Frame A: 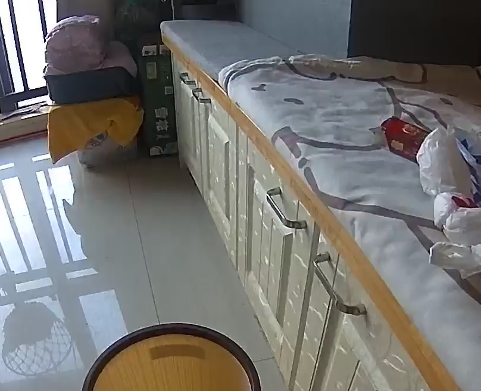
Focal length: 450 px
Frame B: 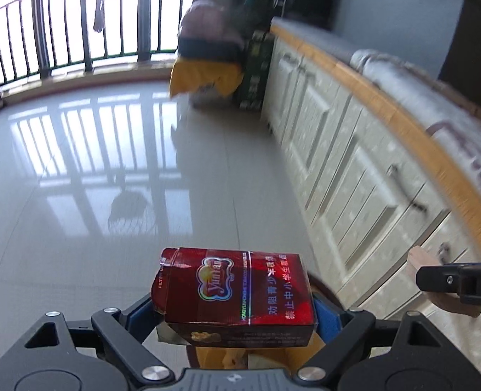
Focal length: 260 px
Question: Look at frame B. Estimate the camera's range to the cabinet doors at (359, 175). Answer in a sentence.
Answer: Relative to the camera, the cabinet doors at (359, 175) sit at a depth of 522 millimetres.

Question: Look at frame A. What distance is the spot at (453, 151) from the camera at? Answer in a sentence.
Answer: The camera depth at the spot at (453, 151) is 375 millimetres.

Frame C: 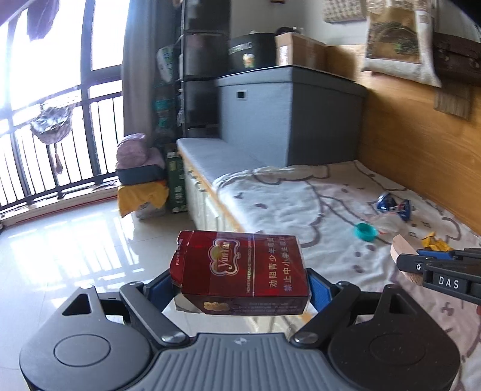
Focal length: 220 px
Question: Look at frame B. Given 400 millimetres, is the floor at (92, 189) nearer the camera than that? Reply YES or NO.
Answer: NO.

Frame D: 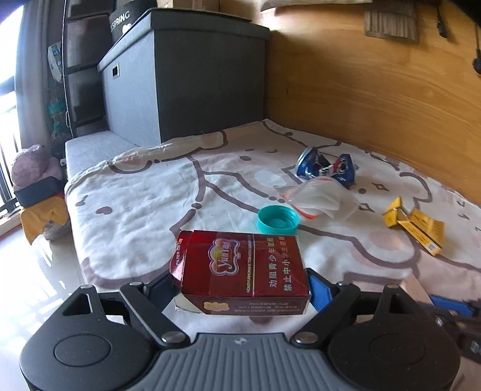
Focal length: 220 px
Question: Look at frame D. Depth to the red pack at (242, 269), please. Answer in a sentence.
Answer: Looking through the camera, the red pack at (242, 269) is about 124 millimetres away.

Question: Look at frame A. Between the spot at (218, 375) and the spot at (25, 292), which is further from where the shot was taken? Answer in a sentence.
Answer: Checking the spot at (25, 292) against the spot at (218, 375), the farther from the camera turns out to be the spot at (25, 292).

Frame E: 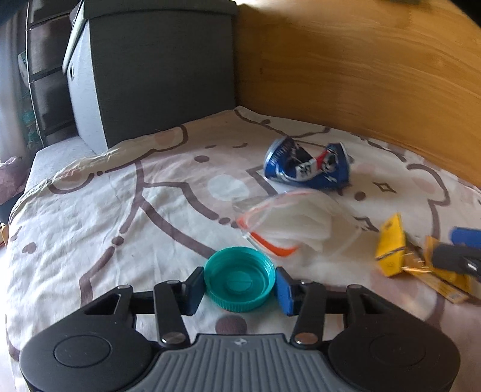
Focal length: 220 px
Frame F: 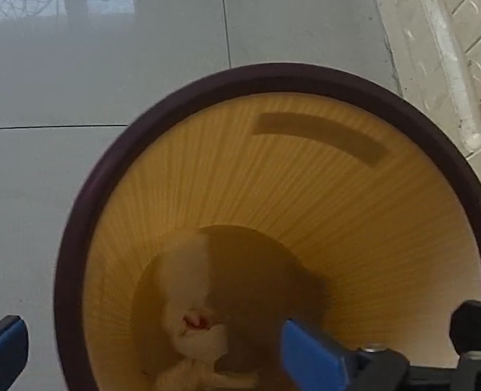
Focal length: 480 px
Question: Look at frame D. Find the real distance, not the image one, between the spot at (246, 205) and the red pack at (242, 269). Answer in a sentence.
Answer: The Euclidean distance from the spot at (246, 205) to the red pack at (242, 269) measures 194 millimetres.

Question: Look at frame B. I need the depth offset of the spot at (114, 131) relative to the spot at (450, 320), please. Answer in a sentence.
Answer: The depth of the spot at (114, 131) exceeds that of the spot at (450, 320) by 914 millimetres.

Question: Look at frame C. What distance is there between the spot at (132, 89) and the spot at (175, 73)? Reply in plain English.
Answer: Straight-line distance, the spot at (132, 89) to the spot at (175, 73): 375 millimetres.

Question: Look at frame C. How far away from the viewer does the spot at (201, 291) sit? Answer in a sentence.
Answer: The range from the camera to the spot at (201, 291) is 114 millimetres.

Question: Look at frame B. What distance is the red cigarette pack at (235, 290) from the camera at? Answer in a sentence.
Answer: The red cigarette pack at (235, 290) is at a depth of 121 millimetres.

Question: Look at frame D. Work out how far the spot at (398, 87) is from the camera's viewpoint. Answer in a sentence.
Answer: The distance from the camera to the spot at (398, 87) comes out to 351 millimetres.

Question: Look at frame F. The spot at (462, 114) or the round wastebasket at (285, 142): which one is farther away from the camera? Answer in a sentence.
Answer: Of the spot at (462, 114) and the round wastebasket at (285, 142), the camera is farther from the spot at (462, 114).

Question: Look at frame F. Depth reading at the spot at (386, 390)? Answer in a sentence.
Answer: The spot at (386, 390) sits 85 millimetres from the camera.

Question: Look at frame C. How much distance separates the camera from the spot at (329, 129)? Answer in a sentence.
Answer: The photo places the spot at (329, 129) at a depth of 696 millimetres.

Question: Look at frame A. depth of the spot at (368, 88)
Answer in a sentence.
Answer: Seen from the camera, the spot at (368, 88) lies at a depth of 720 millimetres.

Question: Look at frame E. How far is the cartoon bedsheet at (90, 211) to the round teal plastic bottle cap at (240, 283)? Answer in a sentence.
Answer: distance from the cartoon bedsheet at (90, 211) to the round teal plastic bottle cap at (240, 283) is roughly 221 millimetres

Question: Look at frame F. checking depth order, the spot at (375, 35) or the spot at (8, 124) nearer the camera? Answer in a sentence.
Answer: Measured from the camera, the closer of the spot at (375, 35) and the spot at (8, 124) is the spot at (8, 124).

